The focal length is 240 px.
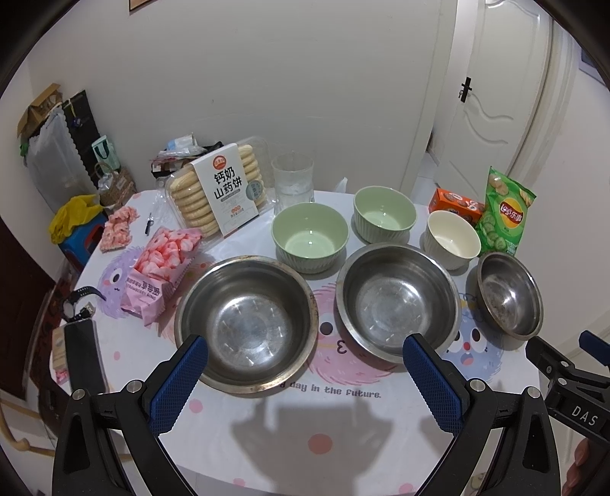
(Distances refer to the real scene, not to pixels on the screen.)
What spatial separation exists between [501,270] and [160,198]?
78.0 cm

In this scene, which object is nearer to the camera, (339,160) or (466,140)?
(339,160)

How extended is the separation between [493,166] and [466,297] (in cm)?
124.9

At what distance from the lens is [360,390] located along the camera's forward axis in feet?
0.88

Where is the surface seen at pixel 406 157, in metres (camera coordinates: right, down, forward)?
(0.450, -0.485, 0.903)

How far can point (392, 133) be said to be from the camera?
82.4 centimetres

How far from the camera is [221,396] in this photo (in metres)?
0.26

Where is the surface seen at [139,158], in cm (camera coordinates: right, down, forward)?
(-92.3, -60.1, 96.8)

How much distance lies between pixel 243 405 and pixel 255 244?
0.854 ft

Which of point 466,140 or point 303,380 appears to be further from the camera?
point 466,140

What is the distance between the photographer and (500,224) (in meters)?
0.33

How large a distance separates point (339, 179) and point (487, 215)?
78.8 centimetres

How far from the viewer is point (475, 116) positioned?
1013 mm

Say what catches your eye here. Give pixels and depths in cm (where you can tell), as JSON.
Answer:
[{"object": "glass", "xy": [292, 179]}, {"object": "cream bowl", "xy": [451, 238], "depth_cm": 40.3}, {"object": "biscuit box", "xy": [225, 188], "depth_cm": 36.7}, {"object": "watch", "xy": [74, 297]}]

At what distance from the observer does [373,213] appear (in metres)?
0.44

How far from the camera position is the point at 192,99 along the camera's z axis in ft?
2.40

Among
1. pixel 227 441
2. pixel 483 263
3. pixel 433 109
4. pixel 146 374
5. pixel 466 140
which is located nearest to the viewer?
pixel 227 441

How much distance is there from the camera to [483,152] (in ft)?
3.43
